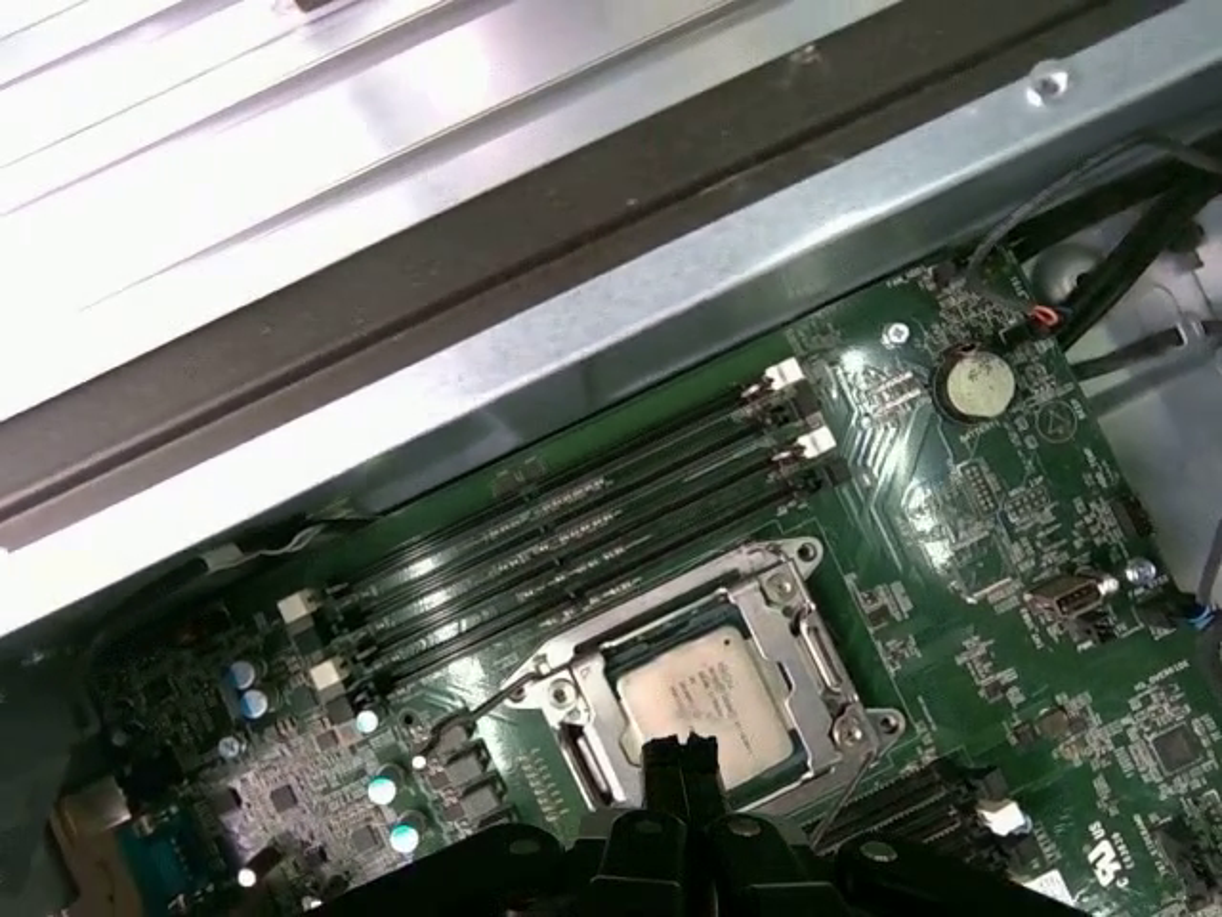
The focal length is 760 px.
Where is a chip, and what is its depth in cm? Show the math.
Position in the image: (701, 688)
Endpoints: (627, 752), (768, 688)
Size in pixels = √((768 - 627)² + (752 - 688)²) = 155 px
Real size ≈ 4.4 cm
Distance = focal length × real size / size in pixels = 760 × 4.4 / 155 = 21.6 cm
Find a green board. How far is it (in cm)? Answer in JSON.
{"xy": [951, 516], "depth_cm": 22.2}
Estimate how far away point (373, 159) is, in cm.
24.7
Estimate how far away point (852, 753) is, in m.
0.216
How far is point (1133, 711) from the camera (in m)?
0.221
